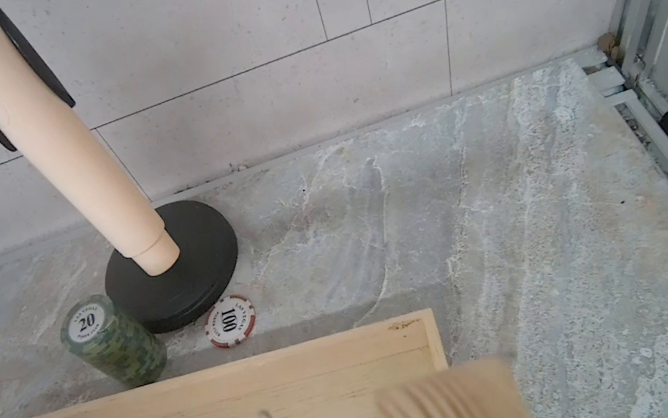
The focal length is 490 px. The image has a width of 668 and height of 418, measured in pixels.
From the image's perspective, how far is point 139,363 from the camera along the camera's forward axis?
34.1cm

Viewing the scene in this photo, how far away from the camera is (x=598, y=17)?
43.7cm

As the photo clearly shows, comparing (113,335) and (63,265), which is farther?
(63,265)

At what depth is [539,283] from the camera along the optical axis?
32.5 centimetres

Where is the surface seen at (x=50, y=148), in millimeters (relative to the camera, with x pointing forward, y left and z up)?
(251, 143, 27)

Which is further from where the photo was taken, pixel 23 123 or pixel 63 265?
pixel 63 265

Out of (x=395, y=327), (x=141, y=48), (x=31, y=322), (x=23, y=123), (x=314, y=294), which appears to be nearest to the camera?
(x=23, y=123)

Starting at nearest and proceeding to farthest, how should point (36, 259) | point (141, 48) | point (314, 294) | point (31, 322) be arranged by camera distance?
point (314, 294), point (141, 48), point (31, 322), point (36, 259)

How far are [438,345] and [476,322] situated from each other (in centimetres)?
4.7

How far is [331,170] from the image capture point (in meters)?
0.43

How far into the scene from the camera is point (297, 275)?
378mm

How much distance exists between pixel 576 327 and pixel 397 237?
135 millimetres

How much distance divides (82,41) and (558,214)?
0.37 meters

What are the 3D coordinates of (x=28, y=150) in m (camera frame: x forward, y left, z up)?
(0.249, 0.152, 0.026)

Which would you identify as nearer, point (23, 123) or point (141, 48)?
point (23, 123)

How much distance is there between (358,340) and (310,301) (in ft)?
0.24

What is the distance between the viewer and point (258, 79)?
424 millimetres

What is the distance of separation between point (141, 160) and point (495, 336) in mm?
338

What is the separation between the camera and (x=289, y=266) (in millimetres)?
385

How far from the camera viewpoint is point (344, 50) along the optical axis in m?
0.42

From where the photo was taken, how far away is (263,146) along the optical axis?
0.47 m

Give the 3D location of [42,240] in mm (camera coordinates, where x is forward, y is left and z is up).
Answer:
(465, 277, -30)

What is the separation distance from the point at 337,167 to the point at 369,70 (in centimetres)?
8.2
